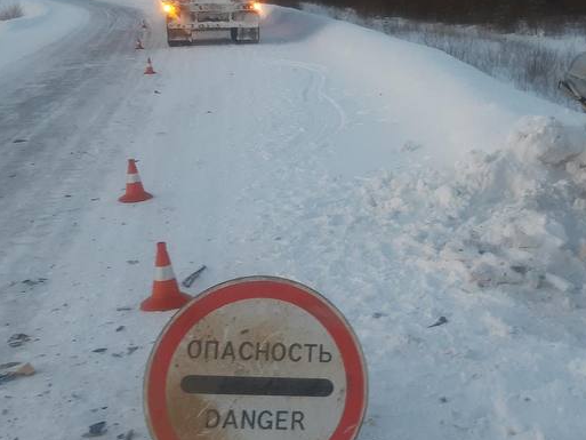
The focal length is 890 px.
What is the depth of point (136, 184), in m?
7.756
